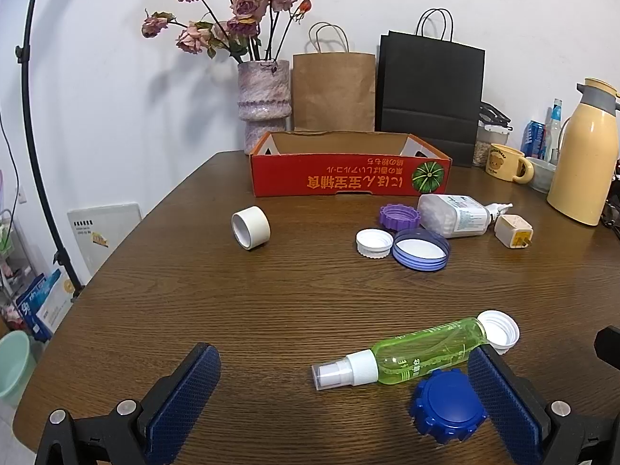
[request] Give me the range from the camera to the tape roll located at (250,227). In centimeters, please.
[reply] 30.3 cm, roughly.
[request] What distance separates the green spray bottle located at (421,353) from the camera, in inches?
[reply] The camera is 7.4 in from the green spray bottle located at (421,353).
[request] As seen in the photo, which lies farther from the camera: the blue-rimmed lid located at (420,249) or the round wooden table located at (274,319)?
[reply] The blue-rimmed lid is the more distant one.
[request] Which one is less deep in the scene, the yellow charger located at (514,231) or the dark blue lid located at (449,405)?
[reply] Going with the dark blue lid.
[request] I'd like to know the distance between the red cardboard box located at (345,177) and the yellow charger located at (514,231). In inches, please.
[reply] Estimated: 10.3 in.
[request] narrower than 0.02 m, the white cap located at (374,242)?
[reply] no
